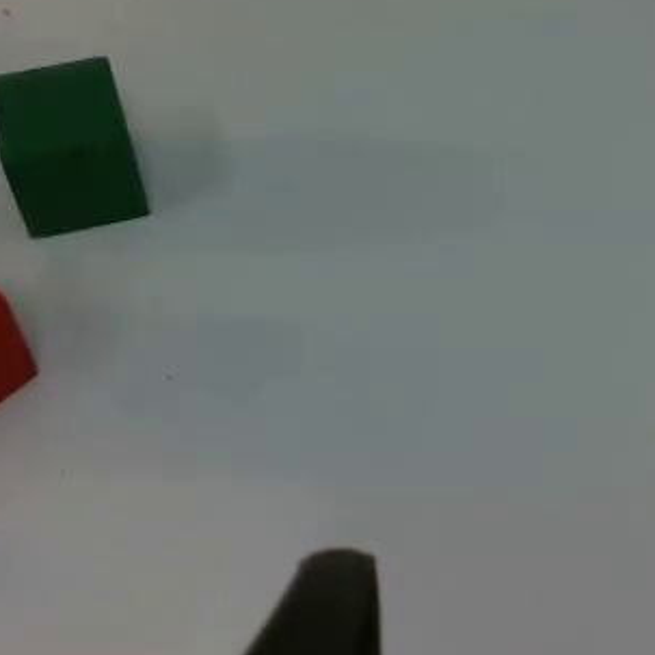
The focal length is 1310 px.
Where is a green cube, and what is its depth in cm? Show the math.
Pixel: (65, 152)
Opposite edges: (45, 67), (85, 227)
Span in pixels = sqrt((85 - 45)^2 + (227 - 67)^2) = 165 px
Actual span: about 6.6 cm
Distance = focal length * actual span / span in pixels = 1310 * 6.6 / 165 = 52.4 cm
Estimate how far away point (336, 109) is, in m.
0.591
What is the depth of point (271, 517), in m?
0.467
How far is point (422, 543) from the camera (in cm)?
46.1
